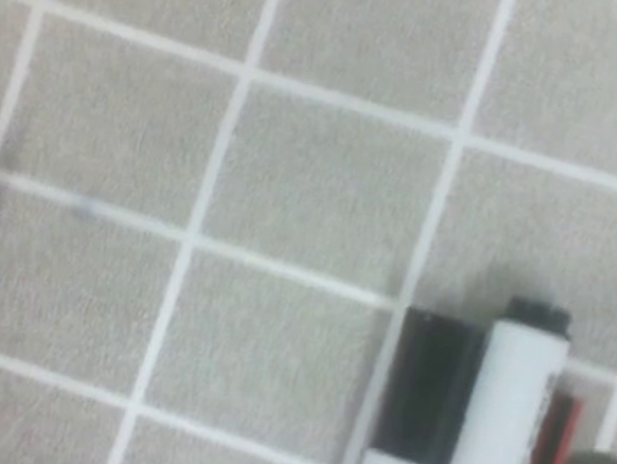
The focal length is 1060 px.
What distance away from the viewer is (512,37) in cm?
23.1

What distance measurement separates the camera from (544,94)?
0.229m

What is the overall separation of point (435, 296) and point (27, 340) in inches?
3.51

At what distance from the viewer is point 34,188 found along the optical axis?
0.772 feet

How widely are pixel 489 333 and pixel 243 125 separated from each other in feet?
0.228

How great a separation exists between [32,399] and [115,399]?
0.018 m

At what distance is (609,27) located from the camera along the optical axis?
229mm

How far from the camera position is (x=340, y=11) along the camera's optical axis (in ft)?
0.769

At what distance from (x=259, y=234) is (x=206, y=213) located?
12 mm

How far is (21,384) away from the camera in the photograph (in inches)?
9.04

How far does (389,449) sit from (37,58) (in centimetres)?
11.5

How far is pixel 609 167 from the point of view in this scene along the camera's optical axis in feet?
0.740

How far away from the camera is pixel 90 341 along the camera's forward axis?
0.230 meters

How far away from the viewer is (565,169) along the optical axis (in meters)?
0.226

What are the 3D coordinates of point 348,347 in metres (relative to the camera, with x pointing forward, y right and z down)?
(0.225, 0.009, 0.025)

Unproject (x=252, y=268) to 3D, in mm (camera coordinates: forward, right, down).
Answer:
(229, -12, 8)

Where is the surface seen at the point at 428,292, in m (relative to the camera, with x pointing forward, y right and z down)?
(0.225, 0.025, 0.013)

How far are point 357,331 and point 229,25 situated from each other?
0.072 m
